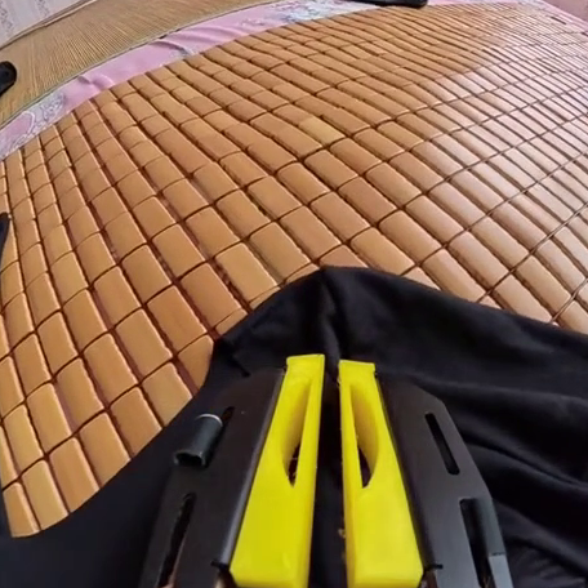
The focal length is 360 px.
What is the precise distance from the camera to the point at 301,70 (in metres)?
0.379

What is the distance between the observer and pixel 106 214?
27.4cm

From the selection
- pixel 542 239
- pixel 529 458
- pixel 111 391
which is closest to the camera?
pixel 529 458

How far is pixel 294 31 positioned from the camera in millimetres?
456

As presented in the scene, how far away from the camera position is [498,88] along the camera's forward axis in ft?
1.168

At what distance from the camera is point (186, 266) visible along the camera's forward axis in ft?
0.776

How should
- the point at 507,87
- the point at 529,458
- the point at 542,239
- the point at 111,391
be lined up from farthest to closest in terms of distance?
the point at 507,87
the point at 542,239
the point at 111,391
the point at 529,458

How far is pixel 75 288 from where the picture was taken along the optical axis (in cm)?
23.9

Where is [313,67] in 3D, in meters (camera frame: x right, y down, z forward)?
(0.016, -0.259, 0.378)

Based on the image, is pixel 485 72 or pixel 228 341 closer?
pixel 228 341

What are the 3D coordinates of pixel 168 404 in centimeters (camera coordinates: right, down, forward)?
(-7.1, 5.8, 18.9)

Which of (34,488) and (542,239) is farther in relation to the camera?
(542,239)

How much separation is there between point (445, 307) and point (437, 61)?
0.372 metres

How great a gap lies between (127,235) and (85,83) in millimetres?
377

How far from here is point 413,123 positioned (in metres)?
0.306

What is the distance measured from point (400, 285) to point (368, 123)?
0.603 ft

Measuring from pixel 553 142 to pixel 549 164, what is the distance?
4.7 centimetres

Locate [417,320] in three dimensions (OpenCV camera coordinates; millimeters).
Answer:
(68, 14, 194)

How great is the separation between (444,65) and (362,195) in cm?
28.0

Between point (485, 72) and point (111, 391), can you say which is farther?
point (485, 72)

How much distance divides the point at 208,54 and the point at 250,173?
0.284 meters

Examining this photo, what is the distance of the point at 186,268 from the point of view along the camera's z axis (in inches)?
9.27

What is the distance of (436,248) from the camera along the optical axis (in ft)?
0.752
